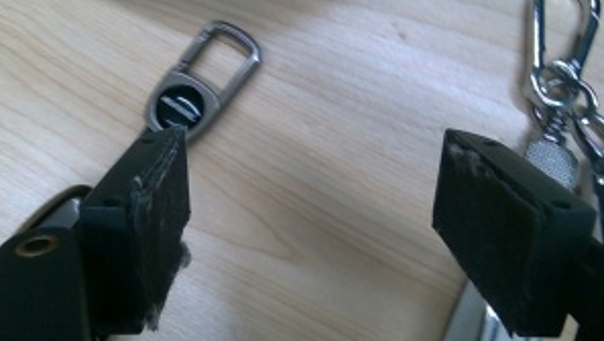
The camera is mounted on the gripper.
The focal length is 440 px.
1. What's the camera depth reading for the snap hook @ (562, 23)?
14.8 centimeters
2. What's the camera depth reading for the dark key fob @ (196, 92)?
13.7 centimeters
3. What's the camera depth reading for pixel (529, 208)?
7.1 centimeters
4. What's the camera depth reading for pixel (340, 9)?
14.6 centimeters
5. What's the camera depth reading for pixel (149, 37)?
14.4 centimeters
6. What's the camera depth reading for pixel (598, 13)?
14.7 centimeters
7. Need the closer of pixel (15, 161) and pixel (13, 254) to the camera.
Pixel (13, 254)
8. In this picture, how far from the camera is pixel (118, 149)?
14.1 centimeters
